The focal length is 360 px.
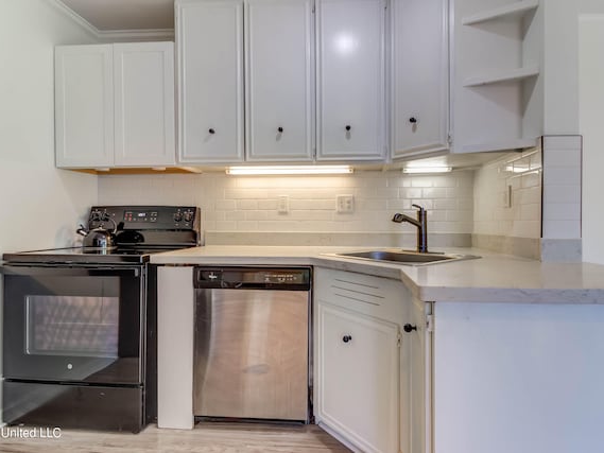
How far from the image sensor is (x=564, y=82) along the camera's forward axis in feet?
4.78

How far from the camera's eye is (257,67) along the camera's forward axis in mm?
1992

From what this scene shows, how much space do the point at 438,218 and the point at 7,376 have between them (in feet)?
8.26

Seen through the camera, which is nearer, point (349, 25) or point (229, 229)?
point (349, 25)

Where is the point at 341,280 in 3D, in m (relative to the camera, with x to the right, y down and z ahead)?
(0.18, 0.25, 1.62)

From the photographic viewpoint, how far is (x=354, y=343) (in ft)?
5.12

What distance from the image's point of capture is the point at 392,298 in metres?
1.38

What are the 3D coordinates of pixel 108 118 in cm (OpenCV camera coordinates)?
(-113, -64, 212)

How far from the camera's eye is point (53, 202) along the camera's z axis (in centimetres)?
215

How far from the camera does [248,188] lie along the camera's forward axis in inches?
93.2

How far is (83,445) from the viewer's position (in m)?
1.70

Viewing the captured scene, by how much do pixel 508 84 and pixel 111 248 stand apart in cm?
230

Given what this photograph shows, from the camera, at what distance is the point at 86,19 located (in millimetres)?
2317

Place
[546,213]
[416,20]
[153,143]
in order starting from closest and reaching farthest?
[546,213]
[416,20]
[153,143]

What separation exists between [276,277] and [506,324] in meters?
1.04

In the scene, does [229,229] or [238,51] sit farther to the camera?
[229,229]

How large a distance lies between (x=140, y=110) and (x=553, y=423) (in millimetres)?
2326

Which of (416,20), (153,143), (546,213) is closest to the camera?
(546,213)

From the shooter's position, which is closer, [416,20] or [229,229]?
[416,20]

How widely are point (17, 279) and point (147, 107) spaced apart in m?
1.12

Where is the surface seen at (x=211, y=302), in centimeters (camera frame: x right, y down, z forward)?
(-45, 38, 178)

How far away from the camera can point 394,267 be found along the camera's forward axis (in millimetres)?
1340

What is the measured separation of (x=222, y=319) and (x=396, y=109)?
4.64 feet
